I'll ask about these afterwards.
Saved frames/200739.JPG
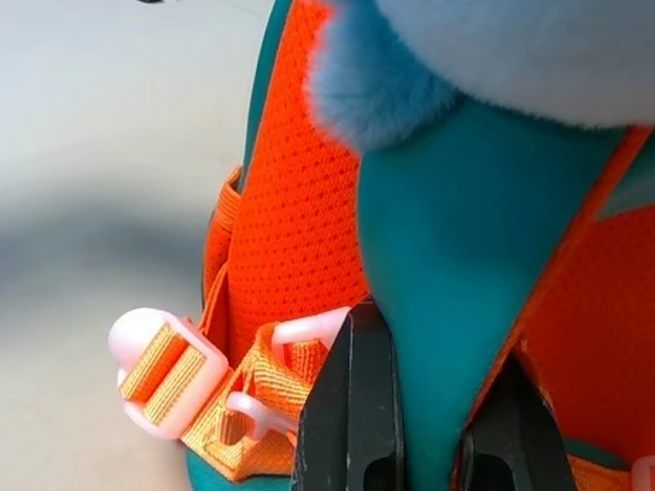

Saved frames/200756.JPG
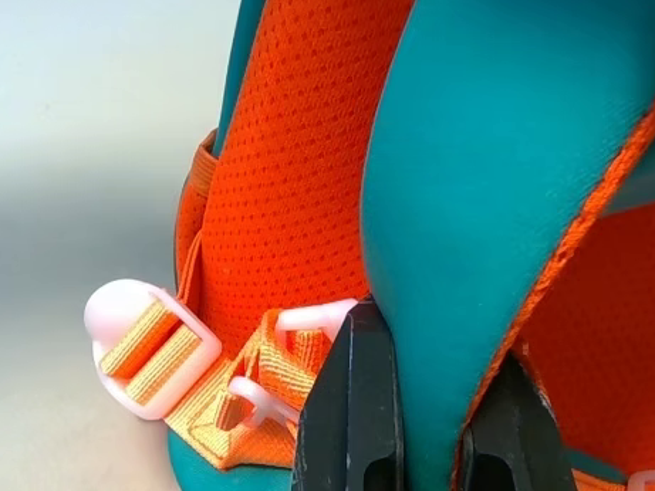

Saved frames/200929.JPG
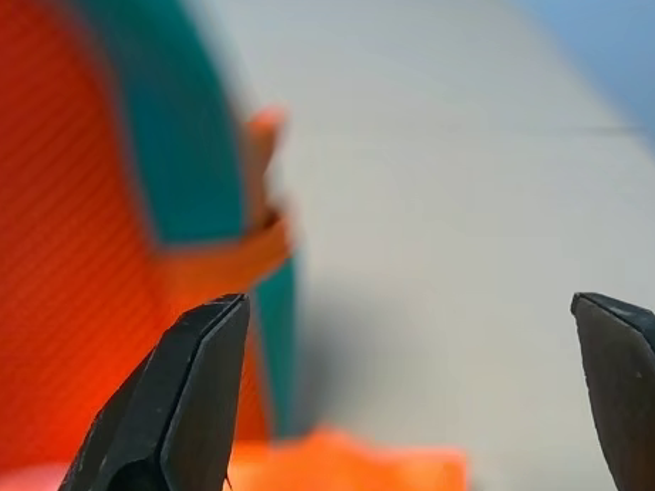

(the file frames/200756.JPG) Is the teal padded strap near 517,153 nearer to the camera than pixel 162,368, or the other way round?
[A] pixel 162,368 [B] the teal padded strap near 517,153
B
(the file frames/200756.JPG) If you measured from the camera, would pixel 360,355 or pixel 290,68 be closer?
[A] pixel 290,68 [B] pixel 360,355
B
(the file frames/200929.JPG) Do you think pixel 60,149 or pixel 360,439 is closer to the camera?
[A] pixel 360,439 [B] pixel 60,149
B
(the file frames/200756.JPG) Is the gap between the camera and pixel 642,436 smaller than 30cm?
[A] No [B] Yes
B
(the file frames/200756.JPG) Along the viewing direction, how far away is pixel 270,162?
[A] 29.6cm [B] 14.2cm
B
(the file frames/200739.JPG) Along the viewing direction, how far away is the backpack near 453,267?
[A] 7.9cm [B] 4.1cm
A
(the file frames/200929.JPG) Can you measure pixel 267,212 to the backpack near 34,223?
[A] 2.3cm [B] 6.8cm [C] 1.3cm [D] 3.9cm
B
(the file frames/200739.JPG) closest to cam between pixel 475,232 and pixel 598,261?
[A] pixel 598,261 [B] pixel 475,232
B
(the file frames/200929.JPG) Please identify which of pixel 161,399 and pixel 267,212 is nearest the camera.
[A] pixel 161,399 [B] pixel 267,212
A
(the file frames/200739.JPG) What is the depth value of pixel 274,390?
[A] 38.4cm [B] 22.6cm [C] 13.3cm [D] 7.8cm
C
